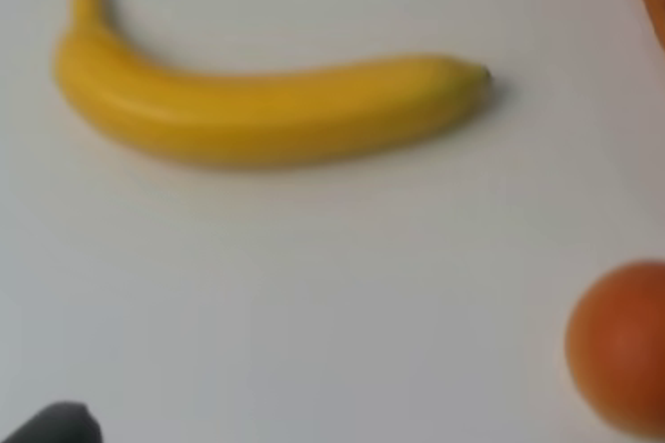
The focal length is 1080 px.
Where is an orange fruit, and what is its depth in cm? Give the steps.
Position in the image: (658, 347)
Opposite edges: (659, 261), (659, 438)
Size in the image = 438 - 261 = 177 px
Actual size ~ 6.3 cm
Distance = focal length * actual size / size in the image = 1080 * 6.3 / 177 = 38.4 cm
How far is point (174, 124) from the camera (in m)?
0.434
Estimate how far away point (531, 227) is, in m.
0.443
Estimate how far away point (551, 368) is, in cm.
41.7
